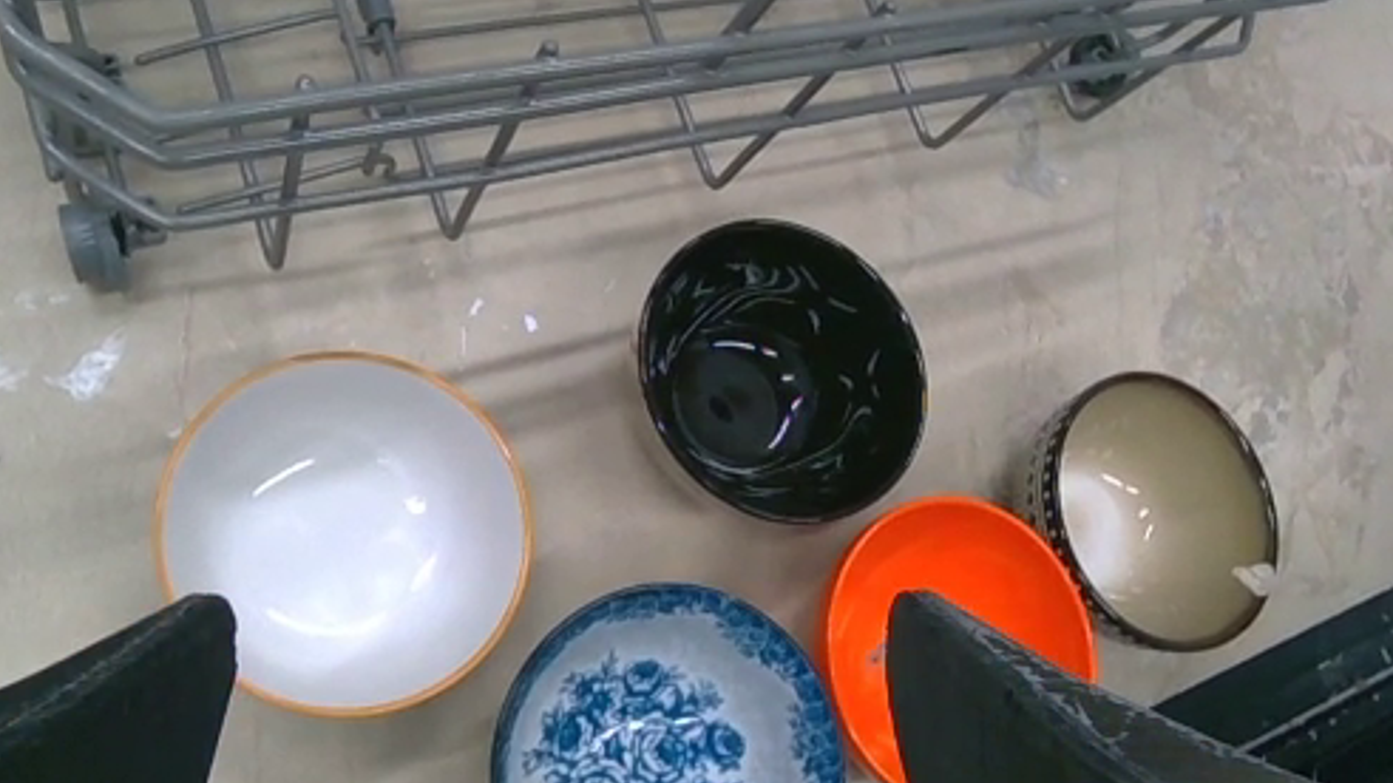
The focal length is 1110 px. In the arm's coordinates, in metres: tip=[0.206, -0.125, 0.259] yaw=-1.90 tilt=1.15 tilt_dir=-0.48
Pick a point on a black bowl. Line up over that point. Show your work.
Black bowl: pixel (778, 353)
Going straight down, the gripper lands at: (378, 700)
Offset right in the image ≈ 0.153 m
Offset up in the image ≈ 0.138 m
Image right, in the arm's axes = (cos(yaw), sin(yaw)) = (cos(-1.90), sin(-1.90)) = (-0.323, -0.946)
Image up, in the arm's axes = (-sin(yaw), cos(yaw)) = (0.946, -0.323)
Move = offset right · image right + offset up · image up = 0.153 · (-0.323, -0.946) + 0.138 · (0.946, -0.323) = (0.081, -0.189) m
Goal = tip + move = (0.206, -0.125) + (0.081, -0.189) = (0.287, -0.314) m
Length of the move = √(0.081² + (-0.189)²) = 0.206 m
Lined up before the move (within 0.02 m)? 0.206 ≥ 0.02, so no
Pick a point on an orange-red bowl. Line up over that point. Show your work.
Orange-red bowl: pixel (966, 551)
Going straight down, the gripper lands at: (378, 700)
Offset right in the image ≈ 0.219 m
Offset up in the image ≈ 0.058 m
Image right, in the arm's axes = (cos(yaw), sin(yaw)) = (cos(-1.90), sin(-1.90)) = (-0.323, -0.946)
Image up, in the arm's axes = (-sin(yaw), cos(yaw)) = (0.946, -0.323)
Move = offset right · image right + offset up · image up = 0.219 · (-0.323, -0.946) + 0.058 · (0.946, -0.323) = (-0.016, -0.226) m
Goal = tip + move = (0.206, -0.125) + (-0.016, -0.226) = (0.190, -0.351) m
Length of the move = √((-0.016)² + (-0.226)²) = 0.227 m
Lined up before the move (within 0.02 m)? 0.227 ≥ 0.02, so no
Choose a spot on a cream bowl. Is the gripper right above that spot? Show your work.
Cream bowl: pixel (341, 495)
Going straight down, the gripper lands at: (378, 700)
Offset right in the image ≈ -0.012 m
Offset up in the image ≈ 0.069 m
Image right, in the arm's axes = (cos(yaw), sin(yaw)) = (cos(-1.90), sin(-1.90)) = (-0.323, -0.946)
Image up, in the arm's axes = (-sin(yaw), cos(yaw)) = (0.946, -0.323)
Move = offset right · image right + offset up · image up = -0.012 · (-0.323, -0.946) + 0.069 · (0.946, -0.323) = (0.069, -0.011) m
Goal = tip + move = (0.206, -0.125) + (0.069, -0.011) = (0.275, -0.136) m
Length of the move = √(0.069² + (-0.011)²) = 0.070 m
Lined up (within 0.02 m)? 0.070 ≥ 0.02, so no
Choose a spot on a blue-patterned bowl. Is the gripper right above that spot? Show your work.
Blue-patterned bowl: pixel (670, 750)
Going straight down, the gripper lands at: (378, 700)
Offset right in the image ≈ 0.109 m
Offset up in the image ≈ -0.013 m
Image right, in the arm's axes = (cos(yaw), sin(yaw)) = (cos(-1.90), sin(-1.90)) = (-0.323, -0.946)
Image up, in the arm's axes = (-sin(yaw), cos(yaw)) = (0.946, -0.323)
Move = offset right · image right + offset up · image up = 0.109 · (-0.323, -0.946) + (-0.013) · (0.946, -0.323) = (-0.048, -0.099) m
Goal = tip + move = (0.206, -0.125) + (-0.048, -0.099) = (0.158, -0.224) m
Length of the move = √((-0.048)² + (-0.099)²) = 0.110 m
Lined up (within 0.02 m)? 0.110 ≥ 0.02, so no
